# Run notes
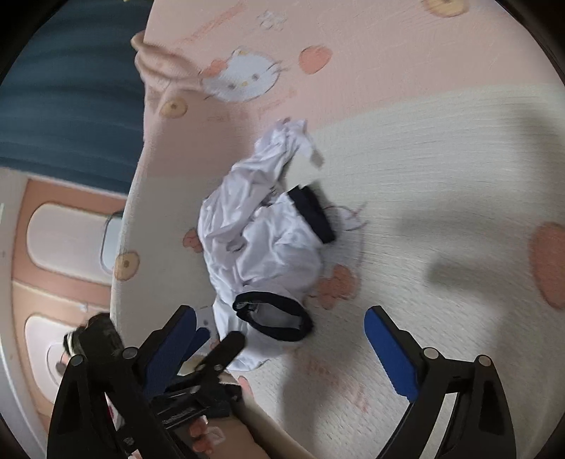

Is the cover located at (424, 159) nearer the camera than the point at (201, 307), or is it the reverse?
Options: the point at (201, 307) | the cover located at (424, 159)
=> the cover located at (424, 159)
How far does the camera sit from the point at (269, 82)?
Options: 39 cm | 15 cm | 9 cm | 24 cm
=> 39 cm
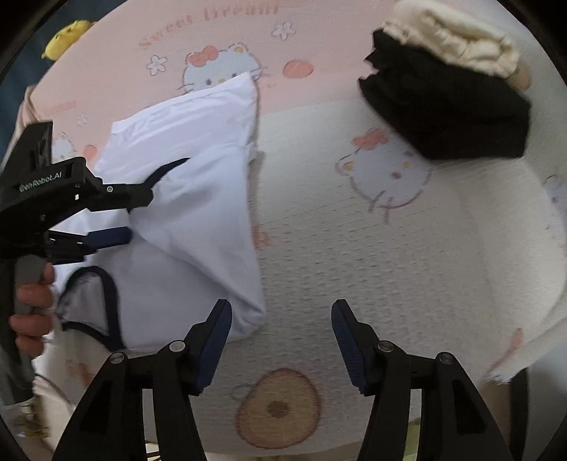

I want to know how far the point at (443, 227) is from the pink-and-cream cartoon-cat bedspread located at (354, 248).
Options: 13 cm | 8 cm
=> 8 cm
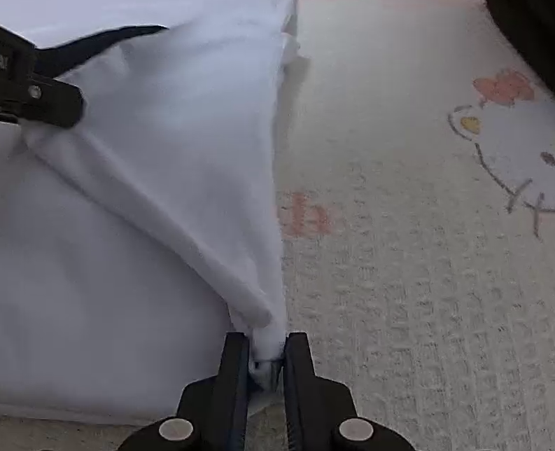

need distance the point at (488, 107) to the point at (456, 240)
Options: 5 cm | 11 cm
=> 11 cm
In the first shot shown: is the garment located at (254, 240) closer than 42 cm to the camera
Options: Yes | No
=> Yes
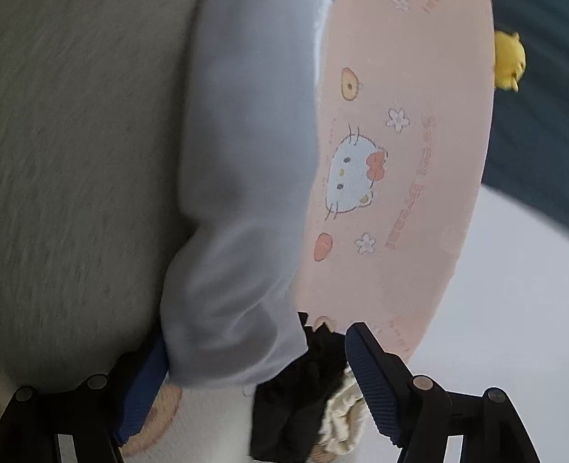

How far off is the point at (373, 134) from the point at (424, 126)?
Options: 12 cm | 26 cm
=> 12 cm
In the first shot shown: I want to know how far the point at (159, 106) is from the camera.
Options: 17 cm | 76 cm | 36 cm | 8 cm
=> 36 cm
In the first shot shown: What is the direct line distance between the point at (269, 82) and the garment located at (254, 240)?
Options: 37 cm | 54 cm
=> 37 cm
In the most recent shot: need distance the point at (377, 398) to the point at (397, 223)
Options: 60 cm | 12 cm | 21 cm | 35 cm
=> 60 cm
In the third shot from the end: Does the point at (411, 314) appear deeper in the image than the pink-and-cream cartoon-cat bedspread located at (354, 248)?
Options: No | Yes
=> No
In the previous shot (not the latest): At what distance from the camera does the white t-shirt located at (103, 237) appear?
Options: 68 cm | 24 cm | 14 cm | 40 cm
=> 14 cm
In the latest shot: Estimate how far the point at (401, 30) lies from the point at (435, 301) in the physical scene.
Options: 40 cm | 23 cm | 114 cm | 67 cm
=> 67 cm
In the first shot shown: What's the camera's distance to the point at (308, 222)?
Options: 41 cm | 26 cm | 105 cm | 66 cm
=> 26 cm
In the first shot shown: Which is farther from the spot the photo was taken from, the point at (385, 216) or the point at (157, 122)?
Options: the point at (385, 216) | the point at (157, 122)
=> the point at (157, 122)
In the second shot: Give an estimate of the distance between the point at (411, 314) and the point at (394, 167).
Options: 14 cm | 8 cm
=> 14 cm
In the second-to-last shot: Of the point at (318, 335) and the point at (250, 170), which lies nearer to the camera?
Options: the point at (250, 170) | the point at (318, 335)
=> the point at (318, 335)
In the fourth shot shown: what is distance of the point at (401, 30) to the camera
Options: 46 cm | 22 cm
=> 46 cm
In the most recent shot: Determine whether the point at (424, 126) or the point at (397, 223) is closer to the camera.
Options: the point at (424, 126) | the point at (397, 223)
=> the point at (424, 126)
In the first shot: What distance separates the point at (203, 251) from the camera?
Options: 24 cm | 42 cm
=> 42 cm
